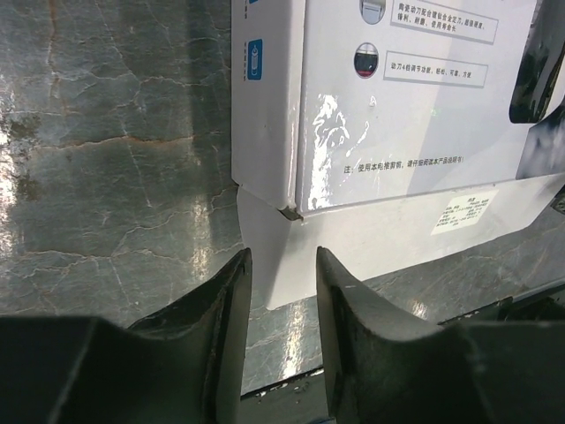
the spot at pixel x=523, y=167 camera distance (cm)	23
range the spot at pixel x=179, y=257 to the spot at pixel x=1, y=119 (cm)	10
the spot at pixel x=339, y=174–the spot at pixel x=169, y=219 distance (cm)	9
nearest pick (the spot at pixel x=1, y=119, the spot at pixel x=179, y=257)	spot at pixel x=1, y=119
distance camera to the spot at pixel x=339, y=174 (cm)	15
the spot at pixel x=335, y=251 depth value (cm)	17
